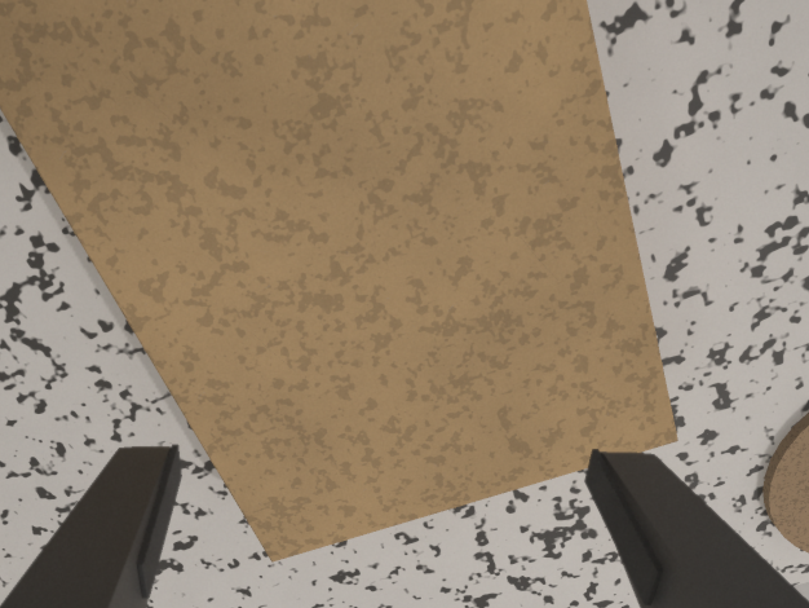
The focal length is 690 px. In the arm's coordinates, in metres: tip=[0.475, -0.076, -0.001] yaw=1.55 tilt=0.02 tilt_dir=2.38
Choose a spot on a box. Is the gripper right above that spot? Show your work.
Box: pixel (348, 237)
Spot straight below the gripper: (354, 247)
Offset right in the image ≈ -0.002 m
Offset up in the image ≈ 0.003 m
Image right, in the arm's axes = (cos(yaw), sin(yaw)) = (cos(1.55), sin(1.55)) = (0.021, 1.000)
Image up, in the arm's axes = (-sin(yaw), cos(yaw)) = (-1.000, 0.021)
Move = offset right * image right + offset up * image up = -0.002 * (0.021, 1.000) + 0.003 * (-1.000, 0.021) = (-0.003, -0.002) m
New position = tip + move = (0.475, -0.076) + (-0.003, -0.002) = (0.472, -0.078) m
Distance to move = sqrt((-0.003)^2 + (-0.002)^2) = 0.004 m
Lined up (within 0.02 m)? 0.004 < 0.02, so yes
